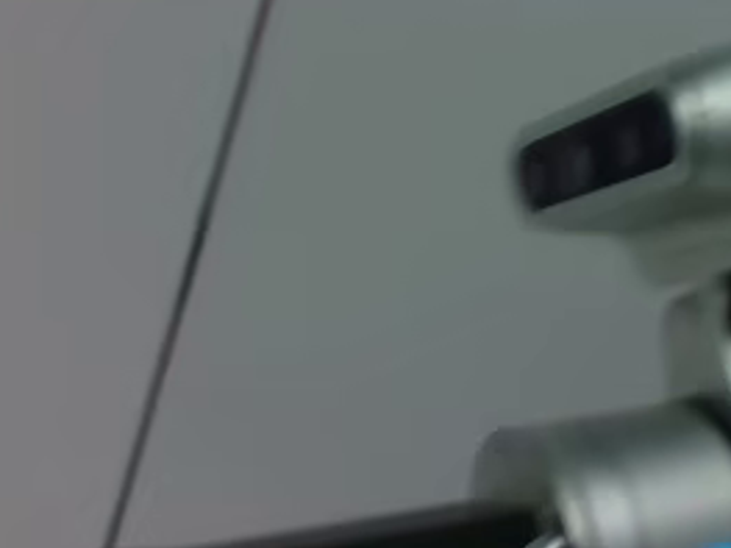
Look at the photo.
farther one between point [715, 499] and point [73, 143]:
Point [73, 143].
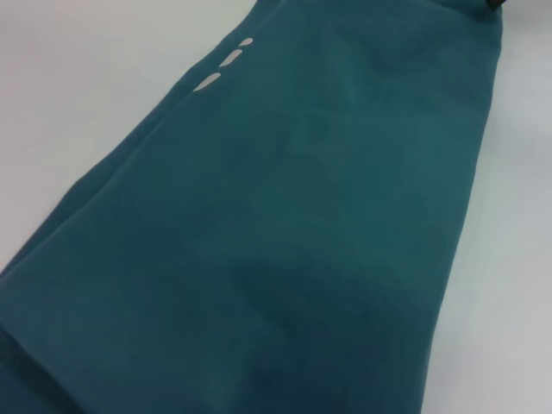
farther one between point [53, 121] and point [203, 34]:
Point [203, 34].
